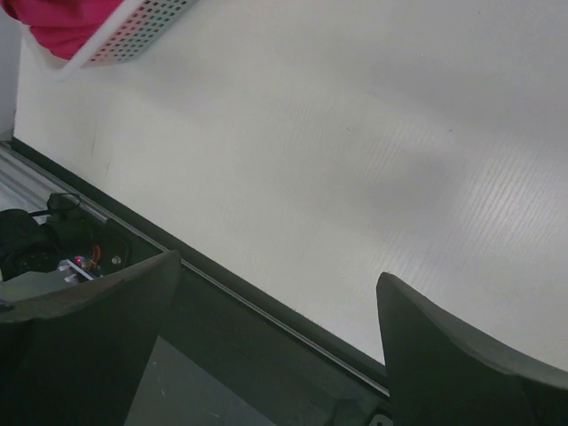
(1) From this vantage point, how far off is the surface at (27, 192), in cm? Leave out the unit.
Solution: 59.1
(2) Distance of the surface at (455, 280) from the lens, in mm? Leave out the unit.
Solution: 344
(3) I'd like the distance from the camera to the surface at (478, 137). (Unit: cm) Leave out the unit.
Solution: 30.8
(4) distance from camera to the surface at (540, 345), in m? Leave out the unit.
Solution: 0.327
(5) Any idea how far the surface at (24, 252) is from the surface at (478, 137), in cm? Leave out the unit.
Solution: 54.6
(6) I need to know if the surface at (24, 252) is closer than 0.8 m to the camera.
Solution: yes
